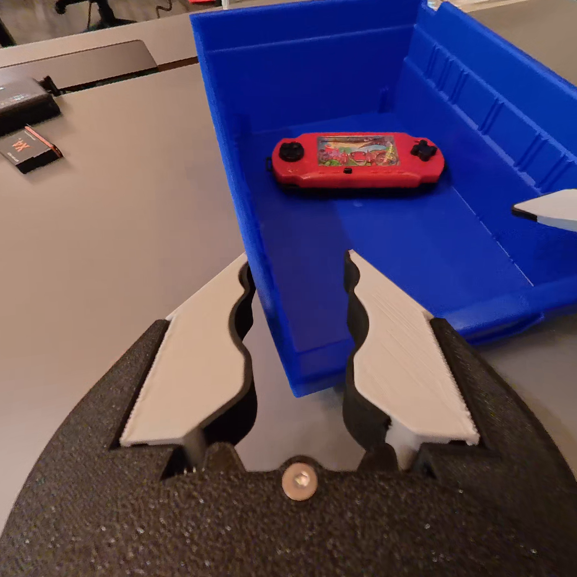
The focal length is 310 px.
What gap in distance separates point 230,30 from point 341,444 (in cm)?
32.4

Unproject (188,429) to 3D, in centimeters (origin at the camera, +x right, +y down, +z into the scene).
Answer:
(-2.0, 2.9, 6.5)

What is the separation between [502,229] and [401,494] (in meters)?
0.252

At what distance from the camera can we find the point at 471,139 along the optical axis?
0.247 metres

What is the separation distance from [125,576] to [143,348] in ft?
0.164

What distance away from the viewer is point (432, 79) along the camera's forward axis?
0.904ft

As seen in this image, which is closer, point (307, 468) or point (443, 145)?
point (307, 468)

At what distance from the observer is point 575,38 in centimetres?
42.4

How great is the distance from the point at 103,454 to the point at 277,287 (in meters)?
0.174

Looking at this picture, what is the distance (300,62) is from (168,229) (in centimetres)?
19.8

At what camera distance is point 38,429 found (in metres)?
0.190

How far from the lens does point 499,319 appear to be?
0.153m

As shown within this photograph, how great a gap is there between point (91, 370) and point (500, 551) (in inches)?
8.97

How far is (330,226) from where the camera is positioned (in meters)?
0.258

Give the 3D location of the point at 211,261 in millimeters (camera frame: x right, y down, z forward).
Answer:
(-61, -22, 249)

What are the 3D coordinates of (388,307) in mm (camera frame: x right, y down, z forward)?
(32, 6, 97)

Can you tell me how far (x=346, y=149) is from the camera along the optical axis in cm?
27.5

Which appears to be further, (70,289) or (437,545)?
(70,289)

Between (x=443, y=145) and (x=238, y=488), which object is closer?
(x=238, y=488)

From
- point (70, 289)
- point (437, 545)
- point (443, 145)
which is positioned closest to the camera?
point (437, 545)

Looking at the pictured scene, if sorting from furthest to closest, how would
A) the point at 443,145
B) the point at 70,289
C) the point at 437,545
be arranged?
the point at 443,145
the point at 70,289
the point at 437,545

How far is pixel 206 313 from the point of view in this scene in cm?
9.7

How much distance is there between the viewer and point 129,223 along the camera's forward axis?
273 mm
